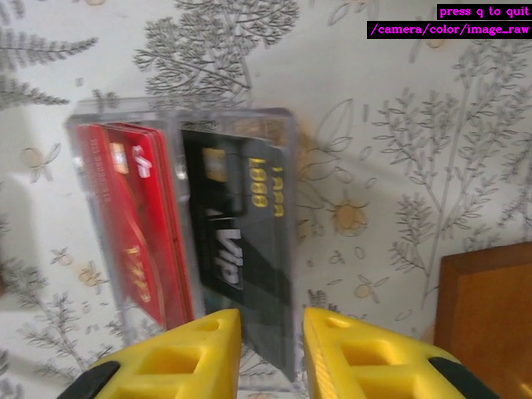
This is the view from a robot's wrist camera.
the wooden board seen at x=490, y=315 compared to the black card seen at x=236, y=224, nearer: the black card
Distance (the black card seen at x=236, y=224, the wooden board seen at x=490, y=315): 6 in
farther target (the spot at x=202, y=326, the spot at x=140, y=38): the spot at x=140, y=38
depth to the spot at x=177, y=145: 4 in
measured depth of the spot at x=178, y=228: 4 in
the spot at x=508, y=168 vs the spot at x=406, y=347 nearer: the spot at x=406, y=347
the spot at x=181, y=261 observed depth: 4 in
